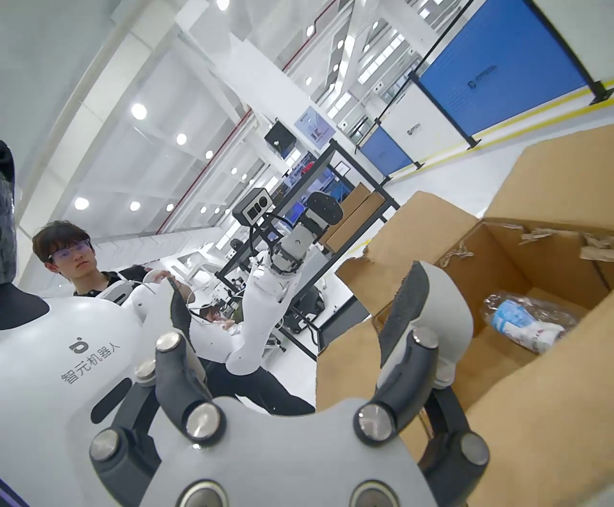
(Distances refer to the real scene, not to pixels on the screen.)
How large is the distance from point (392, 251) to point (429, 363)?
16.09 inches

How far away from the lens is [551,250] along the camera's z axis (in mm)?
282

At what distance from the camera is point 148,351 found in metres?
0.079

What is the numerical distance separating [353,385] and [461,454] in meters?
0.292

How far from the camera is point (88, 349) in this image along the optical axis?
28.6cm

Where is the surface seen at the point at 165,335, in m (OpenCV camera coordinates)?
(-0.047, 0.026, 0.077)

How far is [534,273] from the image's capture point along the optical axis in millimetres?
355

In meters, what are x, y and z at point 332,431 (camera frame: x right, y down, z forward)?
(0.007, 0.044, 0.058)

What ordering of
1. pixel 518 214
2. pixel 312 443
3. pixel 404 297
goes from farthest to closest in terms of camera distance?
pixel 518 214, pixel 404 297, pixel 312 443

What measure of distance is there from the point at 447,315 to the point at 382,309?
34.4 centimetres

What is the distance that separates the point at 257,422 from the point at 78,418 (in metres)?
0.328

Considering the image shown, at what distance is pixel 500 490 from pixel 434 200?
1.337 ft

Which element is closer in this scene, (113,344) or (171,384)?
(171,384)

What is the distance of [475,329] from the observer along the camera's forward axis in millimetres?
399

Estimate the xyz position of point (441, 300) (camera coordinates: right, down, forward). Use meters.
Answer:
(0.045, 0.015, 0.076)

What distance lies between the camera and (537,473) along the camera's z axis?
12.9 cm

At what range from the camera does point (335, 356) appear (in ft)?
1.323

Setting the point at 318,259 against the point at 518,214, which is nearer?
the point at 518,214

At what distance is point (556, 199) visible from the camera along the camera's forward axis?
244 millimetres

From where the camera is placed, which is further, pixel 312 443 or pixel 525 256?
pixel 525 256

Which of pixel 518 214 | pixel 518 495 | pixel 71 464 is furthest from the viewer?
pixel 518 214

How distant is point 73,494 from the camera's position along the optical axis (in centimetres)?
20.9

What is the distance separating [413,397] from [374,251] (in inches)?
17.28
